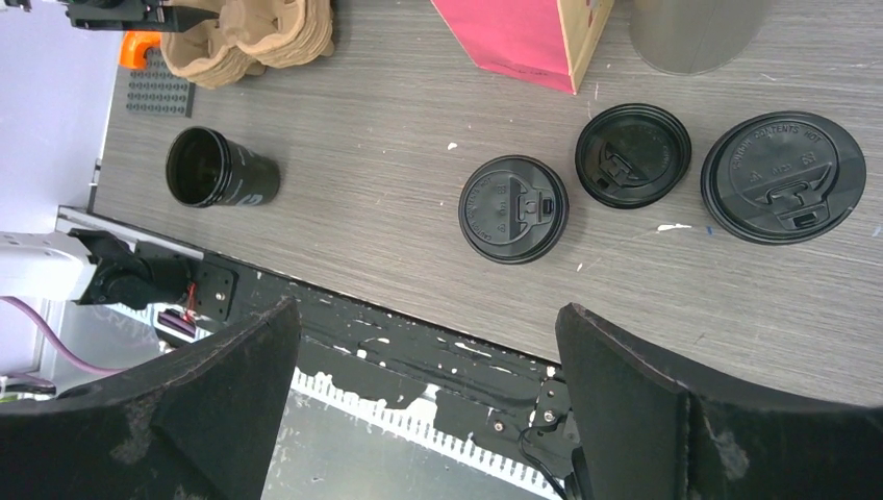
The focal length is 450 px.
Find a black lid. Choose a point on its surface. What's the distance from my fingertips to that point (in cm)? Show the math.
Where the fingertips would meet: at (426, 310), depth ≈ 14.9 cm
Black lid: at (513, 198), depth ≈ 36.0 cm
Forward = object depth − fingertip depth = 36.0 − 14.9 = 21.1 cm
Right of the fingertips ≈ 6.5 cm
Down from the fingertips ≈ -6.4 cm
Distance = √(forward² + right² + down²) = √(21.1² + 6.5² + (-6.4)²) = 23.0 cm
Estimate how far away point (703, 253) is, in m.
0.40
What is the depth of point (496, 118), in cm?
47.0
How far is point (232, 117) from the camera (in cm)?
60.8
